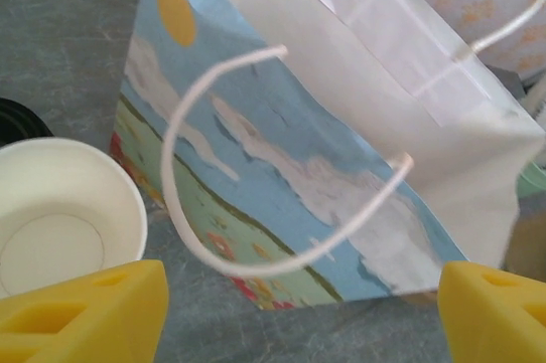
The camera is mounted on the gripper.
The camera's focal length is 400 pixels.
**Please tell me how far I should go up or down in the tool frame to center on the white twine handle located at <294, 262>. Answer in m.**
Go 0.03 m down.

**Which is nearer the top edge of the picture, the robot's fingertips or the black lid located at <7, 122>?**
The black lid located at <7, 122> is nearer the top of the picture than the robot's fingertips.

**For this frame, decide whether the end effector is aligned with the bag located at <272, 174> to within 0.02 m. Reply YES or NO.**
NO.

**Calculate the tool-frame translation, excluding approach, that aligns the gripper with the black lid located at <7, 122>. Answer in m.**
Shift 0.22 m to the left and 0.05 m down.

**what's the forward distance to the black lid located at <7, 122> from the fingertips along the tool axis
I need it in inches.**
8 in forward.

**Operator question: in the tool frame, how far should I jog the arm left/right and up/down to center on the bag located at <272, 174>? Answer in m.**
In gripper coordinates, pointing the fingers straight at the bag located at <272, 174> calls for a shift of 0.02 m to the left and 0.04 m down.

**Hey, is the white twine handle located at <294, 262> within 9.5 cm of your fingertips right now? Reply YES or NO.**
YES.

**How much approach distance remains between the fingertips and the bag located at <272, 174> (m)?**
The bag located at <272, 174>: 0.11 m.

